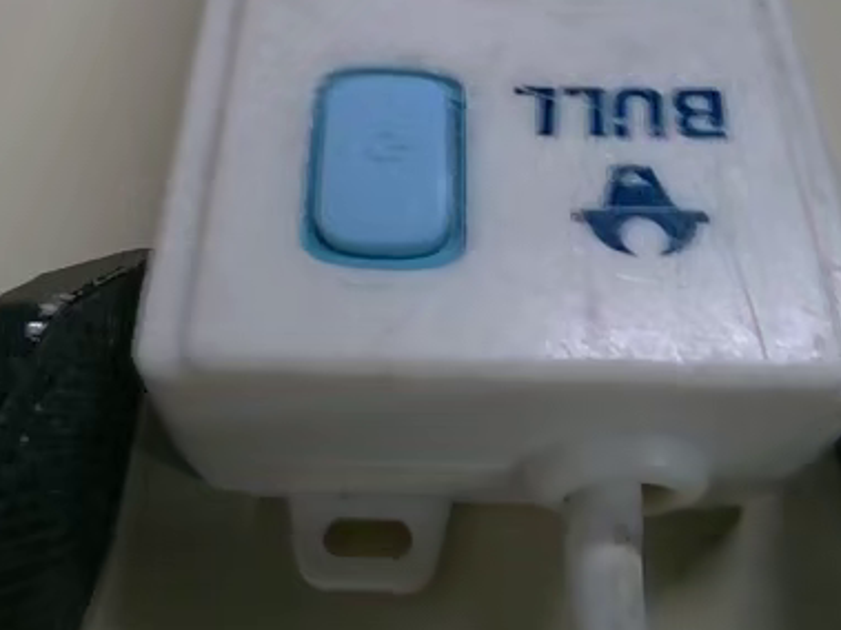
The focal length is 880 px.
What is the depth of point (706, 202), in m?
0.07
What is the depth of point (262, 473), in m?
0.07
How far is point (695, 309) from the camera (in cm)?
6.7
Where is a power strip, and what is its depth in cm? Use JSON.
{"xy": [504, 238], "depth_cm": 7.0}
